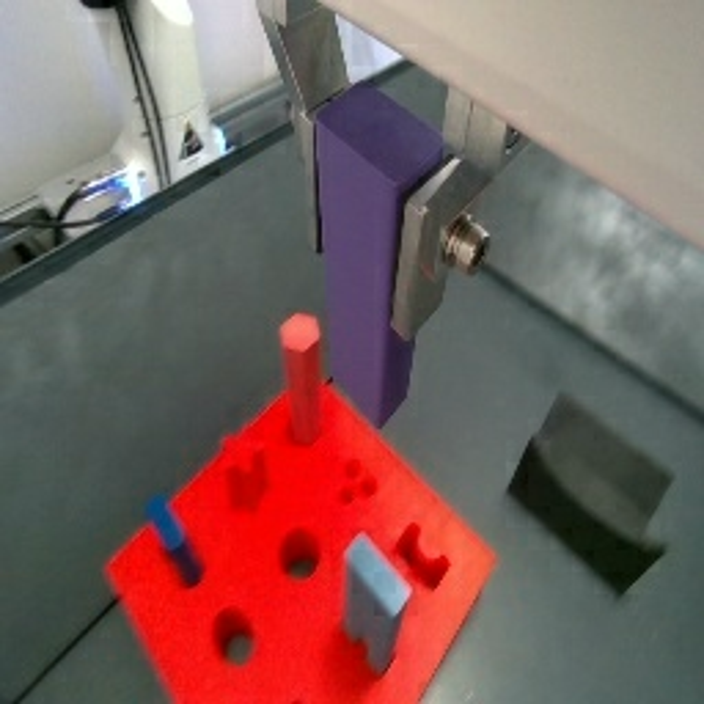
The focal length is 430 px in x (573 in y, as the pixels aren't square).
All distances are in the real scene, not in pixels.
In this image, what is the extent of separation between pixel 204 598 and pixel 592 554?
13.71 inches

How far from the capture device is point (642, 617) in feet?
1.272

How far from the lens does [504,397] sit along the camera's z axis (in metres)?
0.516

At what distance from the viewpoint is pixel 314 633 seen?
328 mm

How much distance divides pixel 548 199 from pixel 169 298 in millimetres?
502

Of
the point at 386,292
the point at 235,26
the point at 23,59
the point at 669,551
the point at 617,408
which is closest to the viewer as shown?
the point at 386,292

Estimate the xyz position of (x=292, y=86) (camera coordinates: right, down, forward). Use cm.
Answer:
(-1.4, -5.7, 12.1)

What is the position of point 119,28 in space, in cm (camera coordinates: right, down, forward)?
(-25.3, -27.6, 48.1)

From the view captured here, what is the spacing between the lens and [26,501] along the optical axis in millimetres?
345

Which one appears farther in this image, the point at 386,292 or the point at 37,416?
the point at 37,416

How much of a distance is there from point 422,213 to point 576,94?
4.7 centimetres

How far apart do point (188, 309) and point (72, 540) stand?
0.595 feet

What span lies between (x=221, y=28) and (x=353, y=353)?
0.916m

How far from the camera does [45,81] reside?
677 mm

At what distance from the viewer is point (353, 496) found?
394 millimetres

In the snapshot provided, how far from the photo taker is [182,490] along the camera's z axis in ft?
1.264

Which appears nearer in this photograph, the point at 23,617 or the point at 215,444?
the point at 23,617

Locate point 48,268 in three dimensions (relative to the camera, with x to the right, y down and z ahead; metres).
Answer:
(-0.260, -0.057, 0.375)

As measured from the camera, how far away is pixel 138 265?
399mm

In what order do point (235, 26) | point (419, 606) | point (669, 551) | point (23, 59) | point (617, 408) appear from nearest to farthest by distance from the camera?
point (419, 606) → point (669, 551) → point (617, 408) → point (23, 59) → point (235, 26)

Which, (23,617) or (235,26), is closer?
(23,617)

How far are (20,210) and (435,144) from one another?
2.660ft

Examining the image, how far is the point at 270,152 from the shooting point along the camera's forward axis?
478 mm
